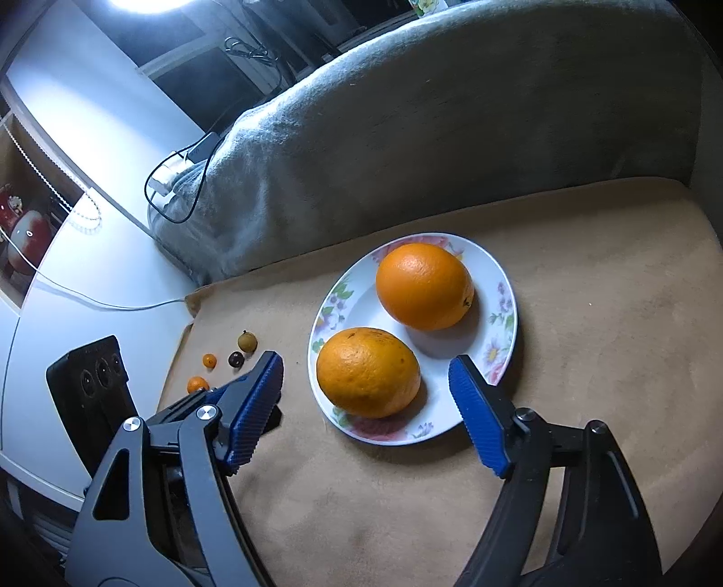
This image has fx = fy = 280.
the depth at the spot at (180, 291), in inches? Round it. Approx. 21 in
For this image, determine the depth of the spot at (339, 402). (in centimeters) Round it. Approx. 17 cm
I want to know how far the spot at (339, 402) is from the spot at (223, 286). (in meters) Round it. Approx. 0.42 m
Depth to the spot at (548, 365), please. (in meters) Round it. Approx. 0.15 m
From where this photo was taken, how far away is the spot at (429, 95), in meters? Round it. Approx. 0.17 m
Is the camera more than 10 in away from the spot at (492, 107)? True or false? False
